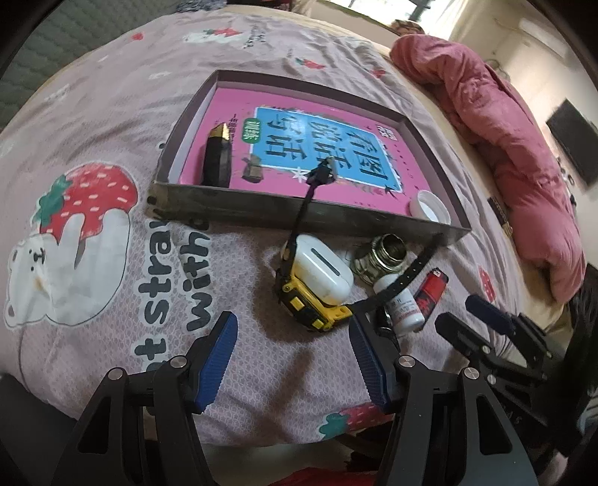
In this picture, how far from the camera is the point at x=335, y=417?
146 millimeters
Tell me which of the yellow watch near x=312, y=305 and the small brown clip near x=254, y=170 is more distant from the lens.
the small brown clip
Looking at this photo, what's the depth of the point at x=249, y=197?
143 millimeters
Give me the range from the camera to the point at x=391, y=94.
422 millimeters
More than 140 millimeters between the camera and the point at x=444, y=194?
yes
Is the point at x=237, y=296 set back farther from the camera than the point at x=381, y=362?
yes
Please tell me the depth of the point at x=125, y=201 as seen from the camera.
142 millimeters
